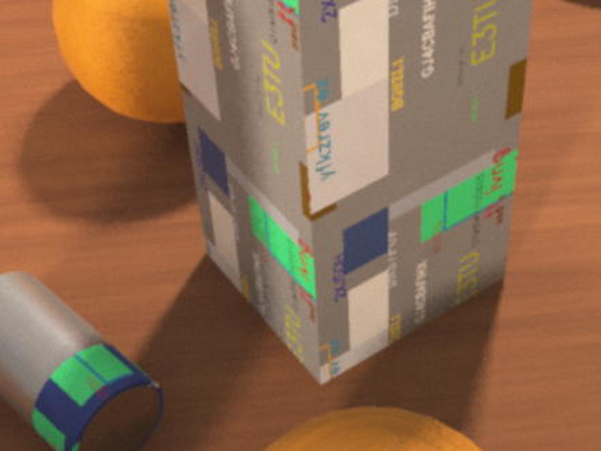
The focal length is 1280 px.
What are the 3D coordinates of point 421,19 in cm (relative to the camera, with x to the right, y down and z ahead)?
(3.0, -5.1, 31.8)

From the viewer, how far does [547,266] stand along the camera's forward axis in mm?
425

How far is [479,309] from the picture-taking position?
1.356 ft

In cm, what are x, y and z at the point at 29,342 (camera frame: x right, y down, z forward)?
(-7.8, 3.4, 37.2)

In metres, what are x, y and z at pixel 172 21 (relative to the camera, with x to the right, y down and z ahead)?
(-0.036, -0.058, 0.364)

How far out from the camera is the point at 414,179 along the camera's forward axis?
35.8 centimetres

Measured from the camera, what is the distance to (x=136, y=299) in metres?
0.424

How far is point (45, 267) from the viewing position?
0.435 m

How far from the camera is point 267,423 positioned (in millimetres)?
387

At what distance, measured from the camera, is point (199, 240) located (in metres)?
0.441

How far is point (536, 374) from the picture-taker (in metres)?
0.395

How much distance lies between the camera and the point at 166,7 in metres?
0.427
